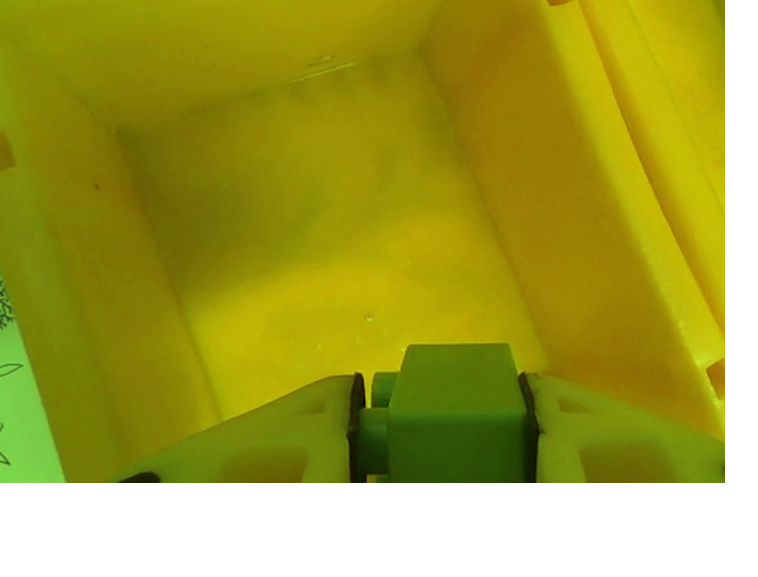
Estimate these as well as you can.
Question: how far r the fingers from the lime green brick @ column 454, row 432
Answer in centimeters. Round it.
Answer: 2 cm.

